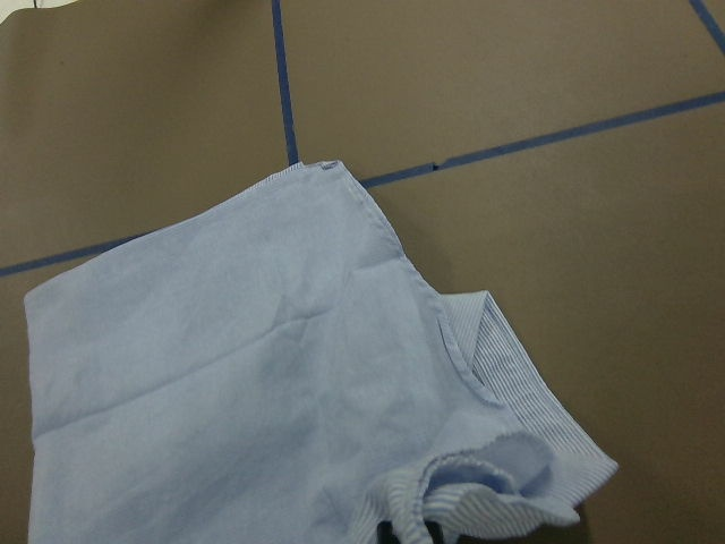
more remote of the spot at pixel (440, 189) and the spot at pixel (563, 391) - The spot at pixel (440, 189)
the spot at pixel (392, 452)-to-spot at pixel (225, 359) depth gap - 6.0 cm
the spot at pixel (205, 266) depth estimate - 45.4 cm
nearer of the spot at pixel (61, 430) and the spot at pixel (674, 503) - The spot at pixel (674, 503)
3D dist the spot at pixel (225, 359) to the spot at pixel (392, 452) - 15.0 cm
